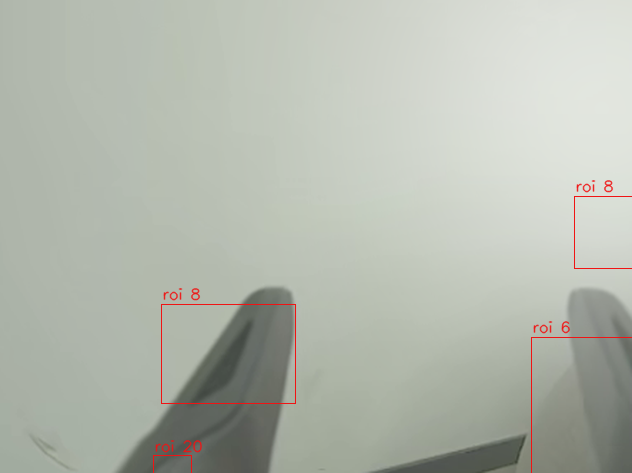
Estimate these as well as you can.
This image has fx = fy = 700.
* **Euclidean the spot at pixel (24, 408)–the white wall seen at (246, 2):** 45.8 cm
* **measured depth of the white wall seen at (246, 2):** 67.1 cm
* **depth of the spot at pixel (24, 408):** 74.9 cm
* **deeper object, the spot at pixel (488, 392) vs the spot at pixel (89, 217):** The spot at pixel (488, 392)
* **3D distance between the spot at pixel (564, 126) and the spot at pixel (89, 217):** 52.9 cm
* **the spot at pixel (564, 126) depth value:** 80.3 cm
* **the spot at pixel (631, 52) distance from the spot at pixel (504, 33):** 17.9 cm
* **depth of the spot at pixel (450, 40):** 73.0 cm
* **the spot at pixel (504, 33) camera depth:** 74.2 cm
